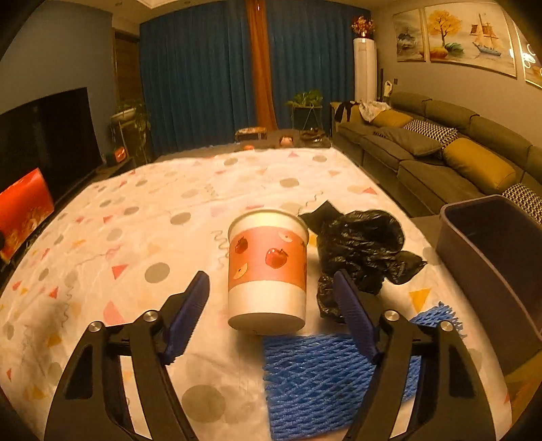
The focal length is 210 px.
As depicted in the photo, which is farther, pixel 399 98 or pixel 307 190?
pixel 399 98

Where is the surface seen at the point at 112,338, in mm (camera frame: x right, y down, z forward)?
(-62, 46, 56)

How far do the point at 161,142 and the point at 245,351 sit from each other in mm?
3462

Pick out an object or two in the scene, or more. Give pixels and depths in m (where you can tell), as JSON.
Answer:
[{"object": "crumpled black plastic bag", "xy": [362, 244], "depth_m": 0.145}, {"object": "blue foam net", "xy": [321, 373]}, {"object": "dark bin", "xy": [491, 244]}]

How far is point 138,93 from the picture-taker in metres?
2.211

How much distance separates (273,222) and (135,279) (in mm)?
168

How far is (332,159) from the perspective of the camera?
0.438m

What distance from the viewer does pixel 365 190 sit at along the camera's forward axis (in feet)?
1.047

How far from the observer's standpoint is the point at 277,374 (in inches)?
4.24

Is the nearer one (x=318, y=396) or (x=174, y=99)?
(x=318, y=396)

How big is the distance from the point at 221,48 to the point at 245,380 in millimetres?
3345

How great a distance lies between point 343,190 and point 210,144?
3.052 meters

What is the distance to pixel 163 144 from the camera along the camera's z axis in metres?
2.854

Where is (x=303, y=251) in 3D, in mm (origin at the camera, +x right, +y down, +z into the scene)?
(24, 21, 147)

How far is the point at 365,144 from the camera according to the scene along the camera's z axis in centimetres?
167.7

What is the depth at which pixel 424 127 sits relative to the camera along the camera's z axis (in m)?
1.394

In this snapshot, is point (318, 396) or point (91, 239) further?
point (91, 239)

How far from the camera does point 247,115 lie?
2.773 meters
